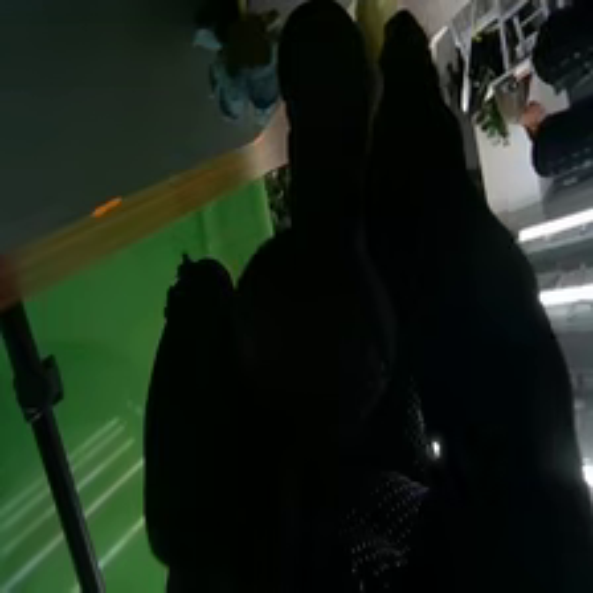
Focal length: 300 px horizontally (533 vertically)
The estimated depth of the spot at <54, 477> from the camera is 0.331 meters.
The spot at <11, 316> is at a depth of 0.314 meters.
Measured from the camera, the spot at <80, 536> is 0.338 meters away.
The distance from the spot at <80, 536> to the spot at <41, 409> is 0.092 meters.
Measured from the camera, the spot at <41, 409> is 0.325 meters away.
